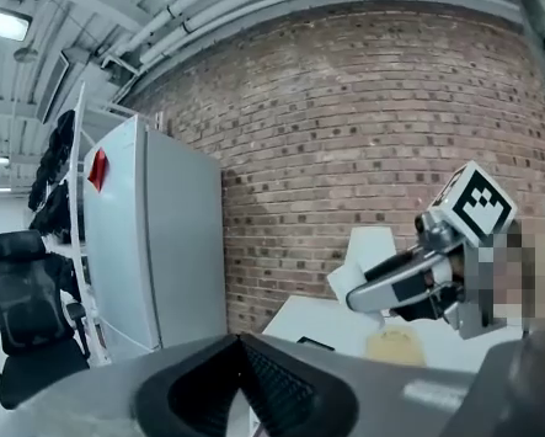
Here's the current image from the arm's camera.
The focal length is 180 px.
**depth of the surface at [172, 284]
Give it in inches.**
24.2 inches

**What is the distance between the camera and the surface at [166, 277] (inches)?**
23.2 inches

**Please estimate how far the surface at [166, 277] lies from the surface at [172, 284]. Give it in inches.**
1.8 inches

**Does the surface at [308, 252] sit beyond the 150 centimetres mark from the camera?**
No

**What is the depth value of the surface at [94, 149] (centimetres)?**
56.8 centimetres

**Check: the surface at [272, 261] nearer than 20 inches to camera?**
No

